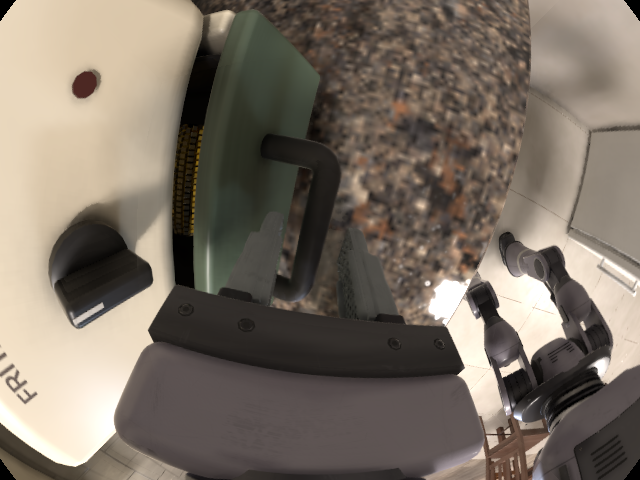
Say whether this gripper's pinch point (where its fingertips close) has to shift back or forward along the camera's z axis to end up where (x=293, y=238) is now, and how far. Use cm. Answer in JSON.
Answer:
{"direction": "forward", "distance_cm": 12.0}

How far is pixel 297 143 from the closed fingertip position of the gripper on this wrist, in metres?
0.062

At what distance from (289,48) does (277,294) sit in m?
0.174

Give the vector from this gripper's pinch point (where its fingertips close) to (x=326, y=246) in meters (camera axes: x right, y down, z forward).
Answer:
(0.013, 0.008, 0.111)

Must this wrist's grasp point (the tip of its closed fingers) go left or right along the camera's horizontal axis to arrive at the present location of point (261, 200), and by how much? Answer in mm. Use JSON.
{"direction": "left", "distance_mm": 37}

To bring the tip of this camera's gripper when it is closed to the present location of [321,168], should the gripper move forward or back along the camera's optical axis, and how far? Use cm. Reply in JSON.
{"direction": "back", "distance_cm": 2.2}

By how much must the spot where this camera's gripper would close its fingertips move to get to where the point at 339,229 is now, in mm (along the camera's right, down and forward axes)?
(27, -11, 100)

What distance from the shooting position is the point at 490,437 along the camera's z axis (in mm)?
1379

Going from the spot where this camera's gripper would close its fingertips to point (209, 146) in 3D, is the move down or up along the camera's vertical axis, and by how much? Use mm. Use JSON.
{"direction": "up", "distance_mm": 46}

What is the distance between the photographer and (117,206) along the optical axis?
0.072 m

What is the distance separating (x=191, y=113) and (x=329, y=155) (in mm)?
207

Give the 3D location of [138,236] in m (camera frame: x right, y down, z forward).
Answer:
(-0.086, -0.002, 0.088)

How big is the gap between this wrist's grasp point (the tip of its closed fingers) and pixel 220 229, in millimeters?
59

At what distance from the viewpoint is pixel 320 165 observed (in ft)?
0.429

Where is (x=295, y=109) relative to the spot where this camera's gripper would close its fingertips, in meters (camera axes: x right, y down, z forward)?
(-0.014, -0.100, 0.008)

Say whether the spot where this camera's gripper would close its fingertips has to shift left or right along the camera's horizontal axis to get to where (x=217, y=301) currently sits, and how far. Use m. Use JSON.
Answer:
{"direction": "left", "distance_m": 0.024}

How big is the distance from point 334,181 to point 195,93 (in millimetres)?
217

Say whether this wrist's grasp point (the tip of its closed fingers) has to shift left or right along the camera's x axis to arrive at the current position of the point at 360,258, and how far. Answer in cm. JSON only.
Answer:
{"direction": "right", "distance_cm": 2.6}

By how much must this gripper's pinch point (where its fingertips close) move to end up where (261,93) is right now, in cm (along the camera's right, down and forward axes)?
(-2.9, -8.4, -3.9)

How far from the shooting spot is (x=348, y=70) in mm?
198
